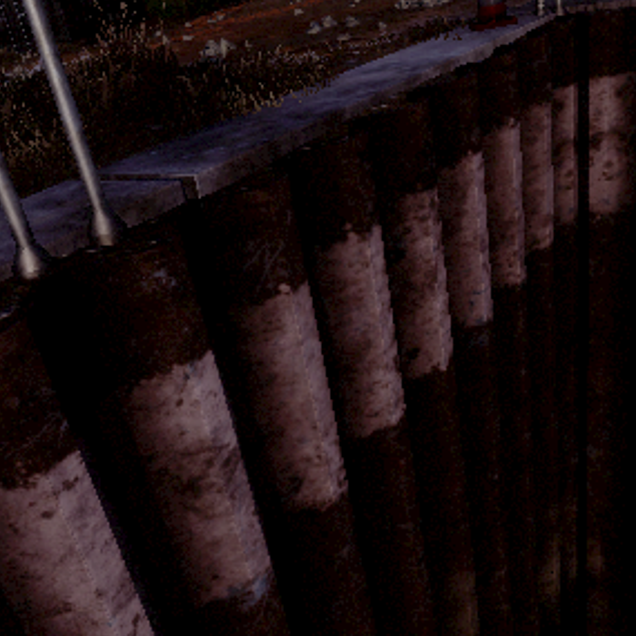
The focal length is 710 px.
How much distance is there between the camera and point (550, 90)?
13.6 feet

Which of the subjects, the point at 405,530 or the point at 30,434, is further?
the point at 405,530

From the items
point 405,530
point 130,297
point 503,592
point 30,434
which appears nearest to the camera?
point 30,434

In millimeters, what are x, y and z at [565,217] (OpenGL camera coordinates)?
(1642, 651, -4828)

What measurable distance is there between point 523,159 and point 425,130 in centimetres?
146

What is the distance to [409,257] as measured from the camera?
10.4 ft

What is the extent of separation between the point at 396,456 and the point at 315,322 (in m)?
0.95

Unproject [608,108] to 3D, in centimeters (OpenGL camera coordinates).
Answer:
(181, 130, -458)

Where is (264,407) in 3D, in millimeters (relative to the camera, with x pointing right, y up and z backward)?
(-191, -321, -2492)

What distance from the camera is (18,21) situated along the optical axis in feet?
44.3

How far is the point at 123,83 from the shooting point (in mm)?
4069

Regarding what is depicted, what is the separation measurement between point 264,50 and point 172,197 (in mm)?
4200

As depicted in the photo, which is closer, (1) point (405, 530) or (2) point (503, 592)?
(1) point (405, 530)

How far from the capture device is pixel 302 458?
262cm

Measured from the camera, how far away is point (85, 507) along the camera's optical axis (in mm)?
1746

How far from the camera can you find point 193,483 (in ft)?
7.03

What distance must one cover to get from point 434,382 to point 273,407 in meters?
1.19

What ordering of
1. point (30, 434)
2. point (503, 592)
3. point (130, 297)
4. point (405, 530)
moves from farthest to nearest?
point (503, 592) > point (405, 530) > point (130, 297) > point (30, 434)

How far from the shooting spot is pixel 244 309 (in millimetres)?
2331

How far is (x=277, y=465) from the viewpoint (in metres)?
2.60

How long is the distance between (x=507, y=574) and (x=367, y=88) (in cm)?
320

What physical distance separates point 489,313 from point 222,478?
6.92ft
